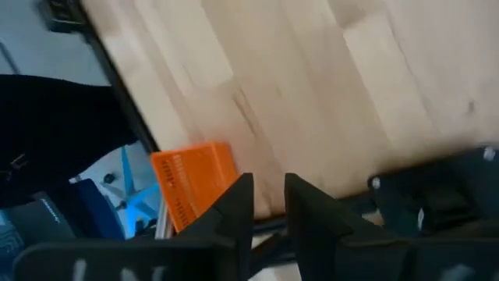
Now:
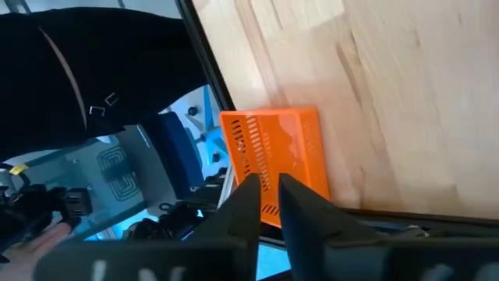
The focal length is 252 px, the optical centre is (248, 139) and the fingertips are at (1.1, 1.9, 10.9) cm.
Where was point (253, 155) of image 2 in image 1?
[182, 190]
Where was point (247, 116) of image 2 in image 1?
[174, 155]
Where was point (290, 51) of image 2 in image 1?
[202, 103]
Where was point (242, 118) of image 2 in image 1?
[170, 157]
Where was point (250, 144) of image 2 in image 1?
[179, 180]
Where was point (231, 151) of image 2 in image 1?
[163, 189]
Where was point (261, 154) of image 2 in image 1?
[188, 188]
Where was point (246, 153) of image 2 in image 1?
[176, 188]
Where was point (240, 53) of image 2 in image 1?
[163, 107]
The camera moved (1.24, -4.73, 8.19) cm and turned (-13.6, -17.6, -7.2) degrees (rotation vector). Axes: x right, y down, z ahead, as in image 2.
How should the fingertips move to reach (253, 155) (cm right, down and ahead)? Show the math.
Same point in image 1: (182, 190)
Lens distortion: small
Without the rotation = (182, 190) rotated by (13.6, 17.6, 7.2) degrees = (260, 125)
Disparity in y = 125 - 155 = -30 px
Pixels from centre = 125 - 139 = -14 px
Depth = (focal length × move down - pixels from centre × move ahead) / disparity = (252 × (-4.73) - (-14) × 8.19) / (-30) = (-1191.96 - (-114.66)) / (-30) = -1077.3 / (-30) = 35.9 cm
Right of the camera = (x - centre x) × depth / focal length = (253 - 248) × 35.9 / 252 = 0.7 cm
Down from the camera = (y - centre y) × depth / focal length = (155 - 139) × 35.9 / 252 = 2.3 cm
Offset = (right, down, depth) - fingertips = (0.7, 2.3, 35.9) - (1.1, 1.9, 10.9) = (-0.4, 0.4, 25.0) cm
If I closed now, would that point be between the fingertips? no
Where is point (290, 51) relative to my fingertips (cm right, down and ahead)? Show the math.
Same point in image 1: (202, 103)
Lens distortion: small
Without the rotation = (202, 103) rotated by (13.6, 17.6, 7.2) degrees = (289, 38)
Disparity in y = 38 - 51 = -13 px
Pixels from centre = 38 - 139 = -101 px
Depth = (focal length × move down - pixels from centre × move ahead) / disparity = (252 × (-4.73) - (-101) × 8.19) / (-13) = (-1191.96 - (-827.19)) / (-13) = -364.77 / (-13) = 28.1 cm
Right of the camera = (x - centre x) × depth / focal length = (290 - 248) × 28.1 / 252 = 4.7 cm
Down from the camera = (y - centre y) × depth / focal length = (51 - 139) × 28.1 / 252 = -9.8 cm
Offset = (right, down, depth) - fingertips = (4.7, -9.8, 28.1) - (1.1, 1.9, 10.9) = (3.6, -11.7, 17.2) cm
If I closed now, would that point be between the fingertips? no
